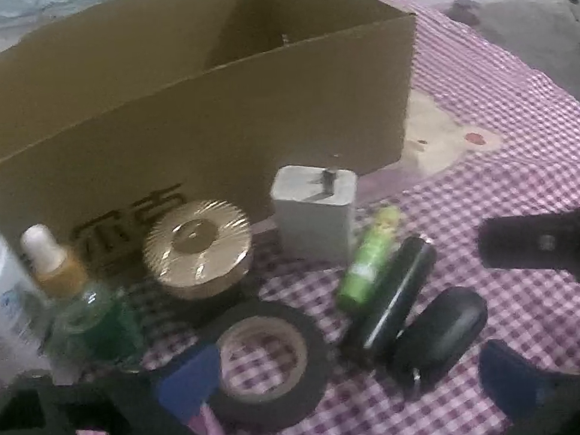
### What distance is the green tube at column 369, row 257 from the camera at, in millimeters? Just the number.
253

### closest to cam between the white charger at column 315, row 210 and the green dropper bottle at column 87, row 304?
green dropper bottle

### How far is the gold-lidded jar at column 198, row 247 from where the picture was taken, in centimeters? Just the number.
21.9

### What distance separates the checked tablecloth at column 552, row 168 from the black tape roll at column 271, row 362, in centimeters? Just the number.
24.6

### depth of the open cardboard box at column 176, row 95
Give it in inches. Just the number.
7.9

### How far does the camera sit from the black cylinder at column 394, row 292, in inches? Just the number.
9.3

